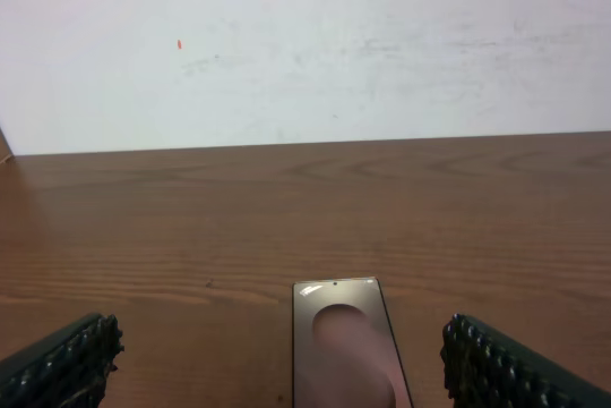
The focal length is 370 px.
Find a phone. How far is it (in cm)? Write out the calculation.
Location: (347, 362)
Edge pixels: (293, 342), (394, 342)
Apparent size = 394 - 293 = 101 px
Actual size ≈ 7.6 cm
Distance from the camera = focal length * actual size / apparent size = 370 * 7.6 / 101 = 27.8 cm
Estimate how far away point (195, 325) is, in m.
0.306
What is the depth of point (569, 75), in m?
0.540
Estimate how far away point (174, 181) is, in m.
0.523
